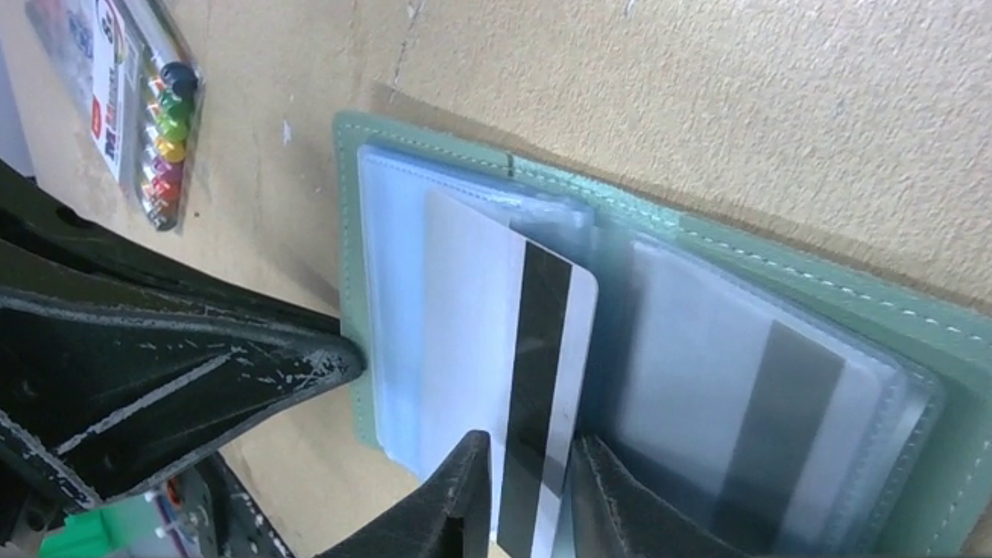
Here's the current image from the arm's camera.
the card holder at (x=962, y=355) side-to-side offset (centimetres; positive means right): 6
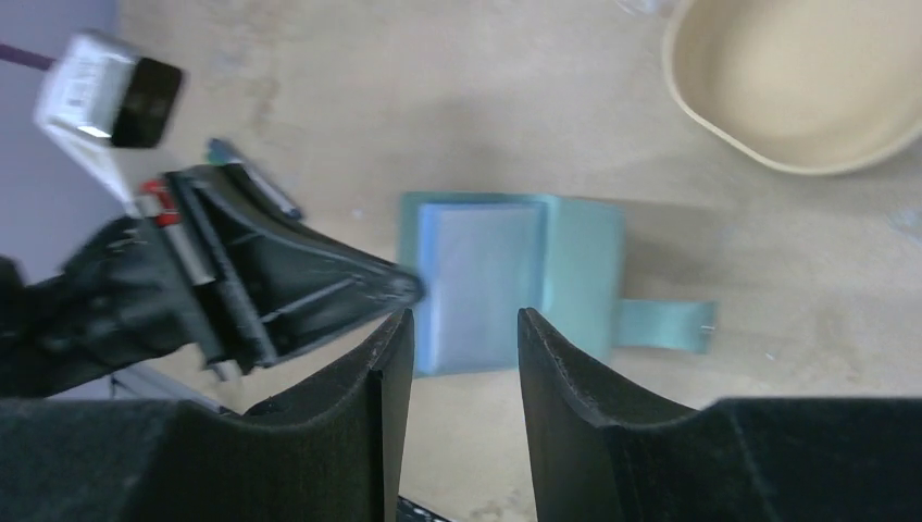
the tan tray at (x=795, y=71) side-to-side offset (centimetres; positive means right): 15
